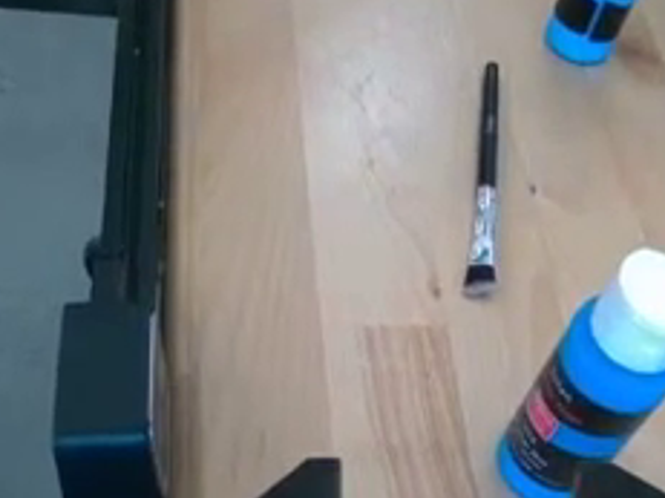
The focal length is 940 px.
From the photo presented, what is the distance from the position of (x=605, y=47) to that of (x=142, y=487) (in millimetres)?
317

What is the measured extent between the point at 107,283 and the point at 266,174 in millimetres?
89

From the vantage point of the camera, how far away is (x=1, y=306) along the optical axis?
1.266 metres

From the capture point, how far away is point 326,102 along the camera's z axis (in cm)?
41.4

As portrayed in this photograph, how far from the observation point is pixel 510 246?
0.375 m

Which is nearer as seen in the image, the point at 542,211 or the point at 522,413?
the point at 522,413

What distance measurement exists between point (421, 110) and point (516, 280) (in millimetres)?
97

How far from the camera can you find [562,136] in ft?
1.390

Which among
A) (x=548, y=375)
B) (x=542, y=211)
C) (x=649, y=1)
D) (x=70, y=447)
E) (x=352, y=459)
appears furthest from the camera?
(x=649, y=1)

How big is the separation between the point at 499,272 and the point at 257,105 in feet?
0.412

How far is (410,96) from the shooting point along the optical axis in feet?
1.395

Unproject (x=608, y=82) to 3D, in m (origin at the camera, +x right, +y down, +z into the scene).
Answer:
(0.133, -0.080, 0.454)

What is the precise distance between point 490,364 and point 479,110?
137mm

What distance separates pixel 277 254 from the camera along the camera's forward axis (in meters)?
0.355

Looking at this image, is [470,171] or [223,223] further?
[470,171]

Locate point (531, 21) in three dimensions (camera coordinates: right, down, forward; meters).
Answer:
(0.100, -0.113, 0.477)

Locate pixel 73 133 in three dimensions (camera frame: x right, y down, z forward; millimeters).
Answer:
(-396, -174, 1488)

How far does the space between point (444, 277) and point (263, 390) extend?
0.088 meters

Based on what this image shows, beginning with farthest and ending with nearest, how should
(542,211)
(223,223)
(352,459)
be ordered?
(542,211)
(223,223)
(352,459)

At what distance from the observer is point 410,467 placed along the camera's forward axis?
0.998 feet

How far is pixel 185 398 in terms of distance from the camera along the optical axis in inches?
12.20

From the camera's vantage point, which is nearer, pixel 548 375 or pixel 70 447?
pixel 70 447

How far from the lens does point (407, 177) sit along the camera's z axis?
1.287 feet
